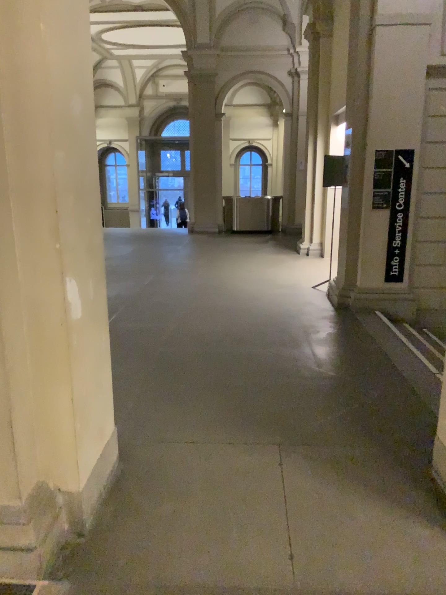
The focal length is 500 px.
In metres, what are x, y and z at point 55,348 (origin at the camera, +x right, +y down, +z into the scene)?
(-0.68, 0.23, 2.02)

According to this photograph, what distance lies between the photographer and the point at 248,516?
7.65 feet

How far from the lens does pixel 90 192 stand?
2.31 m

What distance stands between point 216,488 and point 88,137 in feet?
6.03

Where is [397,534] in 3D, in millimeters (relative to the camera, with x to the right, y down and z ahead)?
(779, 1082, 2205)

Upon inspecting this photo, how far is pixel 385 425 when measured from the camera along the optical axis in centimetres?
315

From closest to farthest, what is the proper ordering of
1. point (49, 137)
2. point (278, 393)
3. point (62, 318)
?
point (49, 137), point (62, 318), point (278, 393)

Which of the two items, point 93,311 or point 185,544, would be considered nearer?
point 185,544

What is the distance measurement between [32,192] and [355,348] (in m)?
3.43

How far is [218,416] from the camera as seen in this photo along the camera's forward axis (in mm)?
3311

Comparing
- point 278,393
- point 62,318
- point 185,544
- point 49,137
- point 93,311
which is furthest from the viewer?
point 278,393

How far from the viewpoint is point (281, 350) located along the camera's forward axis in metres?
4.50

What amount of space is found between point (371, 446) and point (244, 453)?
76 cm

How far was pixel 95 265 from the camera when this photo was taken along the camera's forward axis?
236 cm

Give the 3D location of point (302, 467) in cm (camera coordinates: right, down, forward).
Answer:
(44, 97, 273)

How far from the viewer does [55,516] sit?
6.78ft

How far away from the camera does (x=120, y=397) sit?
3576mm

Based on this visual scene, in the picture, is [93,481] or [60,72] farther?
[93,481]

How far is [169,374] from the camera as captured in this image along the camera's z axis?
4.00 m

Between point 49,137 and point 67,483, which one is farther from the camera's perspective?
point 67,483

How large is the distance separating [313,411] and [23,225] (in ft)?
7.44

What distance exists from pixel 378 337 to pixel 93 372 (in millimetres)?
3363

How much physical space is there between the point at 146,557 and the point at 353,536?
0.90 m
